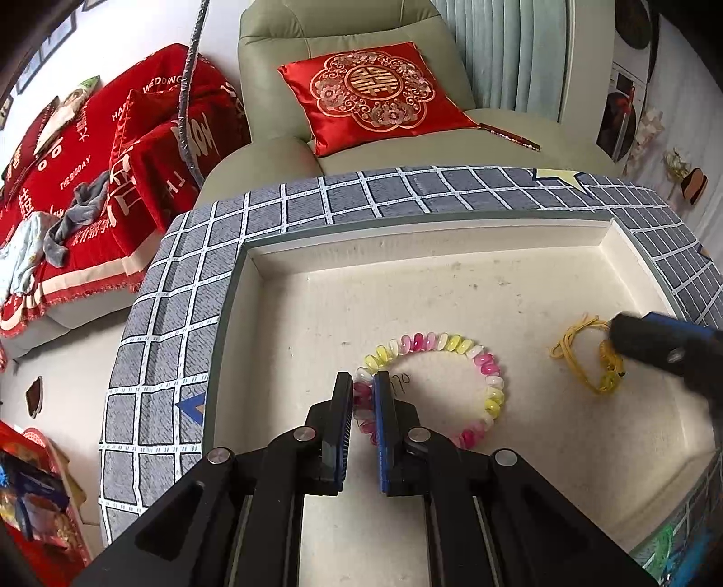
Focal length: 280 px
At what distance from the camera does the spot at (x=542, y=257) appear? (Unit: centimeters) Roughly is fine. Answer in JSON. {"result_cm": 17}
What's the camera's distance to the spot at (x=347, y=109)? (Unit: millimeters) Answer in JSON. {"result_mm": 516}
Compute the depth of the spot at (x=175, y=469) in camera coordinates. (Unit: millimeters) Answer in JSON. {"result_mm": 112}
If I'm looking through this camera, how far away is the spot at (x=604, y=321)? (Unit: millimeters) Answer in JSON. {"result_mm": 130}
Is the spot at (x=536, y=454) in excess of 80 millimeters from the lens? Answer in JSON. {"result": true}
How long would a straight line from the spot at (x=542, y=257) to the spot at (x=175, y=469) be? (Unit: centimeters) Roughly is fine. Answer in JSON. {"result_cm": 28}
